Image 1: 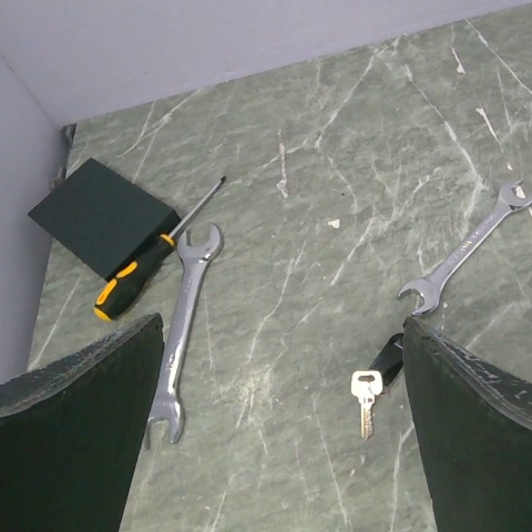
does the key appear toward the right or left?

Right

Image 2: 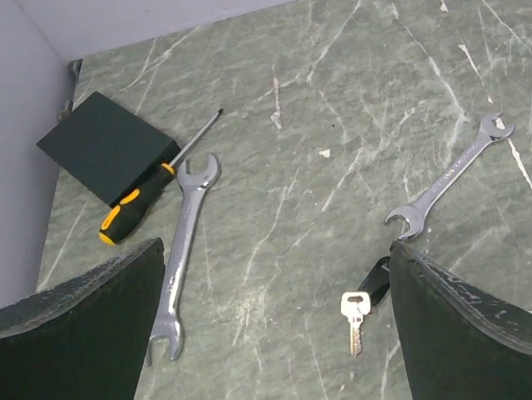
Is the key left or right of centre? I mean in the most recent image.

Right

